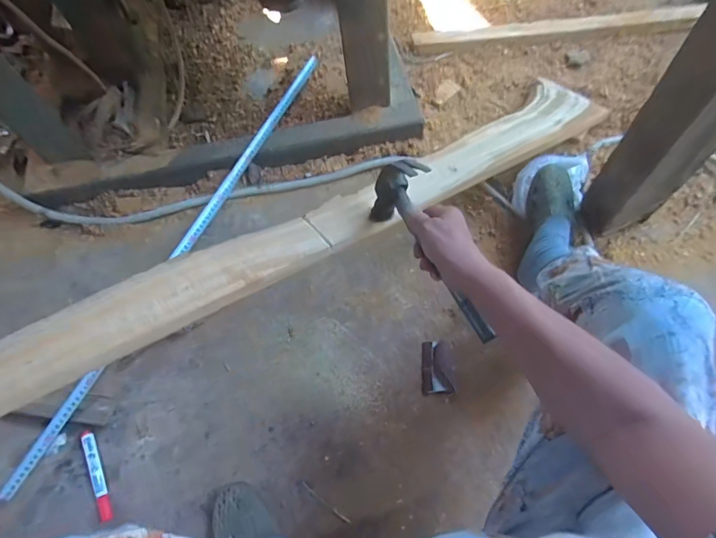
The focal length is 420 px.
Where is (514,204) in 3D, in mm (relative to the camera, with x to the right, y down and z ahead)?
(321, -130, 851)

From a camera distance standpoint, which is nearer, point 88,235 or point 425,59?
point 88,235

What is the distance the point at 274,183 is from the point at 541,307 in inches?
27.98

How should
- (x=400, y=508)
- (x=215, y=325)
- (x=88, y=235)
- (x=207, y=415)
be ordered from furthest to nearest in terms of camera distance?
(x=88, y=235)
(x=215, y=325)
(x=207, y=415)
(x=400, y=508)

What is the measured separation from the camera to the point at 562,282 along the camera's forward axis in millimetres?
548

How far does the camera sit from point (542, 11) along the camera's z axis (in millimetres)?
1195

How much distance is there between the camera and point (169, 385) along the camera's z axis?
2.503 feet

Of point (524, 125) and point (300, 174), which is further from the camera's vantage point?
point (300, 174)

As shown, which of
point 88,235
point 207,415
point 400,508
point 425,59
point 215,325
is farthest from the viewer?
point 425,59

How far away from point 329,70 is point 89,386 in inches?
33.57

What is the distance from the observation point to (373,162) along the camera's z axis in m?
0.958

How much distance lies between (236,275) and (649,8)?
54.56 inches

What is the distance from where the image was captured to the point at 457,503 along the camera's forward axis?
0.624 meters

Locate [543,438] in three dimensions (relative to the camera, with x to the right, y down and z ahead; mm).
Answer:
(186, 169, 399)

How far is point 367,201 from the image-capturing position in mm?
593

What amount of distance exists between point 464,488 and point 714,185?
0.839 meters

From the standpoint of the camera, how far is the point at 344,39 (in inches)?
31.90

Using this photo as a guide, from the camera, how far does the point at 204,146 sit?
953 mm

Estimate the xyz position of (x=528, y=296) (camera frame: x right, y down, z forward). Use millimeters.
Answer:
(159, 26, 380)

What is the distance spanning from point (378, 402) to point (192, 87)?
0.905 m

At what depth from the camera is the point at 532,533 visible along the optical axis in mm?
354

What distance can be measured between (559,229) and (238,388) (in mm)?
634

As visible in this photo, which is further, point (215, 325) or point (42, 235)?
point (42, 235)
